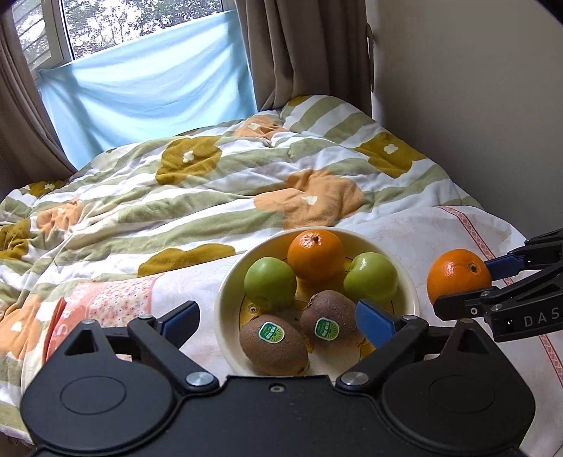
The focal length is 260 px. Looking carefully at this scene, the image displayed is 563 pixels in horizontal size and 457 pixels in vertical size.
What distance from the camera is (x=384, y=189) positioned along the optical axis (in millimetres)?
671

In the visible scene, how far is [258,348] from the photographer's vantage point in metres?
0.21

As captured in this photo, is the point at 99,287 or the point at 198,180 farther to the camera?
the point at 198,180

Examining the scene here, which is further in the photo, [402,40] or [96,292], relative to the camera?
[402,40]

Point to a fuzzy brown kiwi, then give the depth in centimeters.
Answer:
(331,321), 21.4 centimeters

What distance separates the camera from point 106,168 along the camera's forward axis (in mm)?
967

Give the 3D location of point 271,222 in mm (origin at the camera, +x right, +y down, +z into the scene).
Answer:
(-13, -52, 625)

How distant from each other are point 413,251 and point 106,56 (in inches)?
60.78

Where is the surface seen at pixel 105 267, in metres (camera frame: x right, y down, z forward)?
(-0.479, 0.066, 0.616)

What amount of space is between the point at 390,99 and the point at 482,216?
3.329ft

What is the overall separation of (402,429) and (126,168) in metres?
1.14

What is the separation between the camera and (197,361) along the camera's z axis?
24.3cm

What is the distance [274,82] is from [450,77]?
2.521 ft

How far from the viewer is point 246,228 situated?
622mm

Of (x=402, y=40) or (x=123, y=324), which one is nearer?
(x=123, y=324)

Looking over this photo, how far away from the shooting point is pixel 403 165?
0.72 metres

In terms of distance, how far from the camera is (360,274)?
23.8 centimetres

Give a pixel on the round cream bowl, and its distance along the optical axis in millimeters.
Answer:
(409, 298), 232 millimeters

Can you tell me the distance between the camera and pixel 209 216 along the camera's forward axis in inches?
25.99
